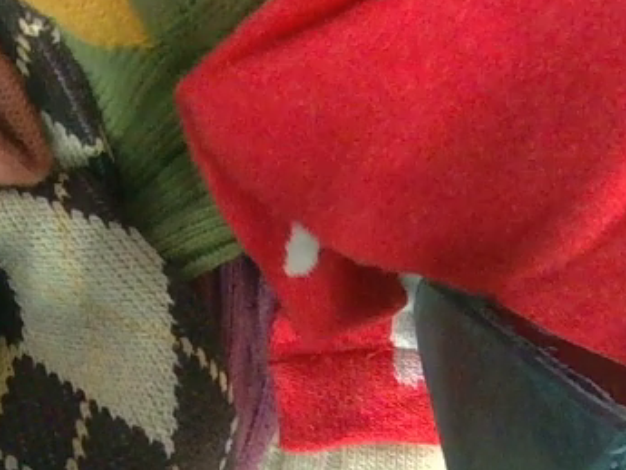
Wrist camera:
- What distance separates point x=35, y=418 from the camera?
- 12.1 centimetres
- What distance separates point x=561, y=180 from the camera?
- 10.0 centimetres
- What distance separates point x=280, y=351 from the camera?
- 14.6 centimetres
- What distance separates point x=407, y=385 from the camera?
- 15.1 centimetres
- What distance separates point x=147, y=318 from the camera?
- 12.8 centimetres
